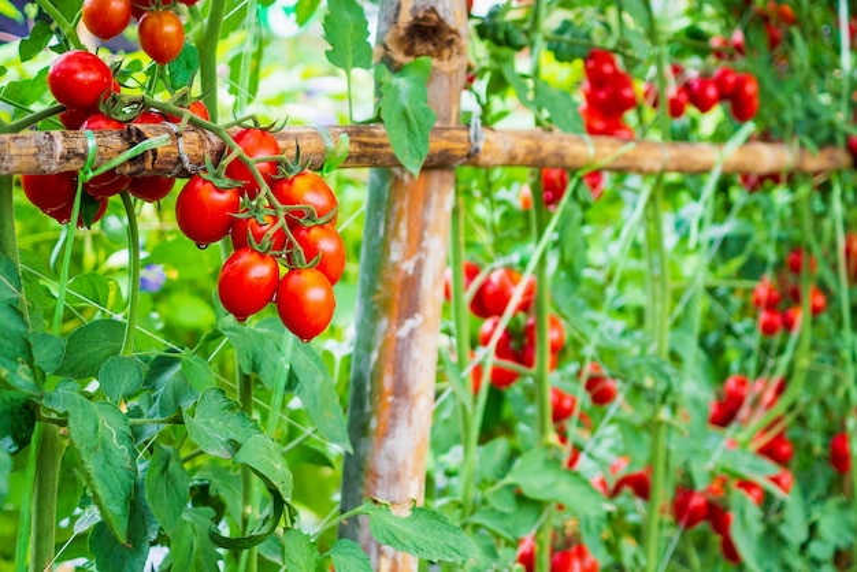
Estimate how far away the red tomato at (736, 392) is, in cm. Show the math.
Opposite edges: (736, 374), (736, 410)
Actual size ≈ 6.2 cm
Apparent size = 410 - 374 = 36 px
Focal length ≈ 910 px
Depth = focal length * actual size / apparent size = 910 * 6.2 / 36 = 156.7 cm
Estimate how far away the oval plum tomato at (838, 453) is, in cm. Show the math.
Opposite edges: (839, 432), (842, 474)
Actual size ≈ 7.1 cm
Apparent size = sqrt((842 - 839)^2 + (474 - 432)^2) = 42 px
Depth = focal length * actual size / apparent size = 910 * 7.1 / 42 = 153.8 cm
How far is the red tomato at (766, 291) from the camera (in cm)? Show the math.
Opposite edges: (765, 276), (765, 309)
Actual size ≈ 5.8 cm
Apparent size = 309 - 276 = 33 px
Depth = focal length * actual size / apparent size = 910 * 5.8 / 33 = 159.9 cm
